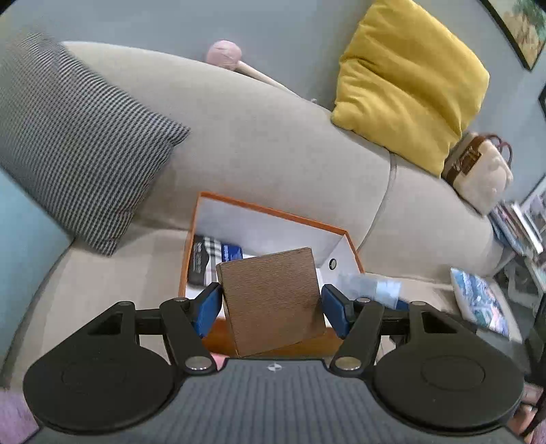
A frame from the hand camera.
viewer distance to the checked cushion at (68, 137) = 26.0 cm
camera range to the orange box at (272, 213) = 43.0 cm
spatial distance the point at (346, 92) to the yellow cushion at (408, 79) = 15.6 cm
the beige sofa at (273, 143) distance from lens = 44.6 cm
